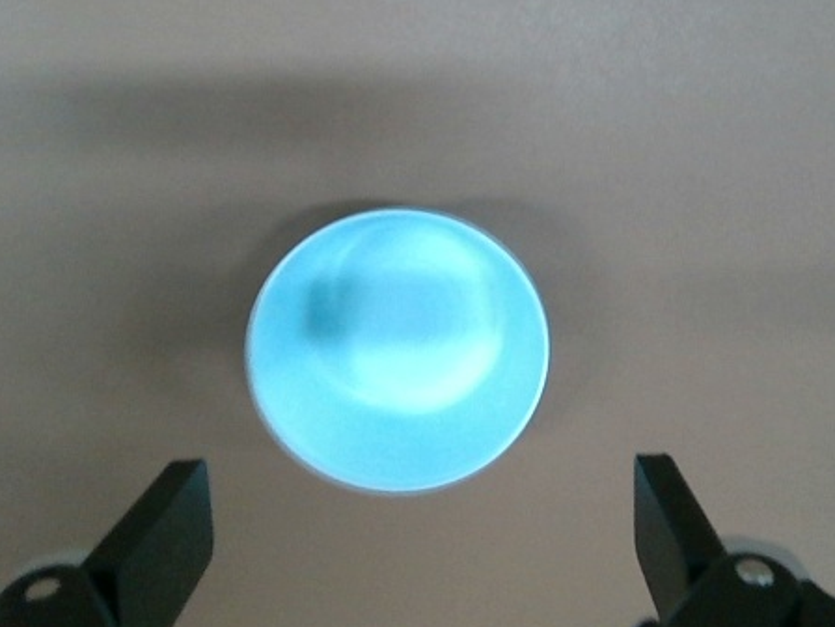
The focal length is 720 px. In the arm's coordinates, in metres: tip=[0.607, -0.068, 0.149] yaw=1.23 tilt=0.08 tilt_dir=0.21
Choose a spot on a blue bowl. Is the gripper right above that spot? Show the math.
Blue bowl: at (397, 334)
Going straight down, the gripper lands at: (427, 277)
Gap right in the picture: about -0.015 m
Gap up in the picture: about -0.027 m
Picture right, in the arm's axes = (cos(yaw), sin(yaw)) = (cos(1.23), sin(1.23)) = (0.334, 0.942)
Picture up, in the arm's axes = (-sin(yaw), cos(yaw)) = (-0.942, 0.334)
Move = gap right * picture right + gap up * picture up = -0.015 * (0.334, 0.942) + (-0.027) * (-0.942, 0.334) = (0.020, -0.023) m
New position = tip + move = (0.607, -0.068) + (0.020, -0.023) = (0.627, -0.091) m
Length of the move = sqrt(0.020^2 + (-0.023)^2) = 0.030 m
Lined up (within 0.02 m)? 0.030 >= 0.02, so no
